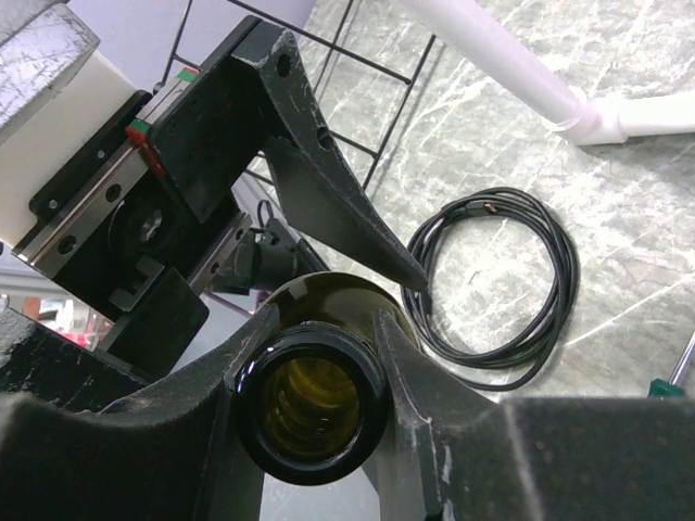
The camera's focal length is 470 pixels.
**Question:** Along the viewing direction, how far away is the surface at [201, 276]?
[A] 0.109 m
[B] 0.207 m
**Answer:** B

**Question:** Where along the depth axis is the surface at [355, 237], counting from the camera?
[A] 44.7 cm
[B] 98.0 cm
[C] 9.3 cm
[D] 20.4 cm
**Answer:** D

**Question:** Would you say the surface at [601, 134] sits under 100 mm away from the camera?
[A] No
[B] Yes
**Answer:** A

